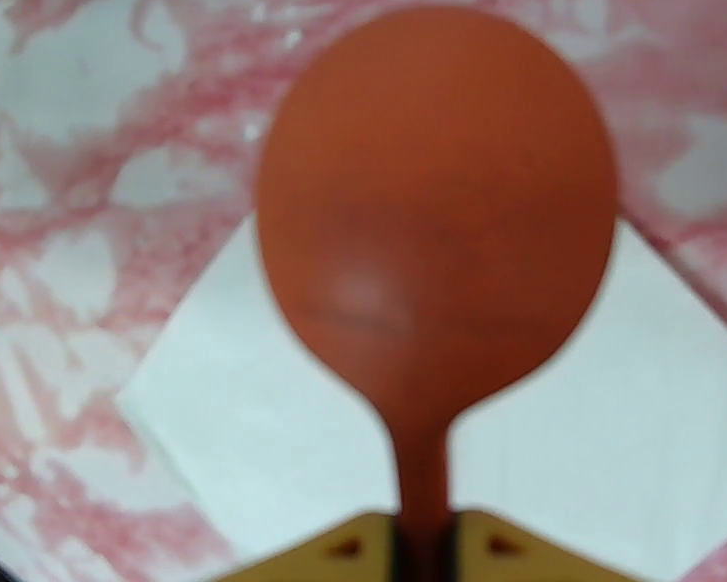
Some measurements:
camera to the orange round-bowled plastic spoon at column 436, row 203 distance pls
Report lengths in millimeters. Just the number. 66
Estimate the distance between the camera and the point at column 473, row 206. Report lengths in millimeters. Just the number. 66
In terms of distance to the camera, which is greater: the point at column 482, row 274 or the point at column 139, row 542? point at column 139, row 542
